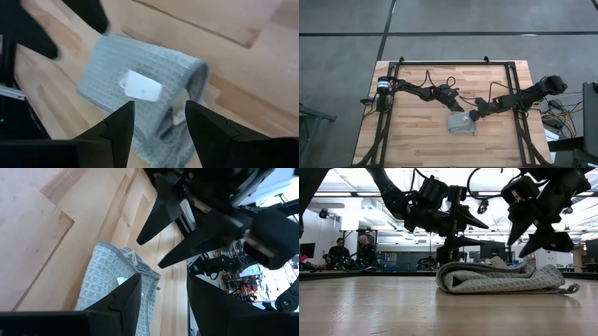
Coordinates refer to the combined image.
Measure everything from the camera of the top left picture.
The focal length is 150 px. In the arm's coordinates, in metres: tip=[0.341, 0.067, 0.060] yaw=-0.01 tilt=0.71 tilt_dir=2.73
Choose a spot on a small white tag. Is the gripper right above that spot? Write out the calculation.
Small white tag: at (140, 87)
Spot straight below the gripper: (183, 101)
Error right in the image ≈ -0.038 m
Error up in the image ≈ 0.012 m
Image right, in the arm's axes = (cos(yaw), sin(yaw)) = (cos(-0.01), sin(-0.01)) = (1.000, -0.010)
Image up, in the arm's axes = (-sin(yaw), cos(yaw)) = (0.010, 1.000)
Move = error right × image right + error up × image up = -0.038 × (1.000, -0.010) + 0.012 × (0.010, 1.000) = (-0.038, 0.012) m
Target = tip + move = (0.341, 0.067) + (-0.038, 0.012) = (0.303, 0.079) m
Distance to move = √((-0.038)² + 0.012²) = 0.040 m
Lined up (within 0.02 m)? 0.040 ≥ 0.02, so no
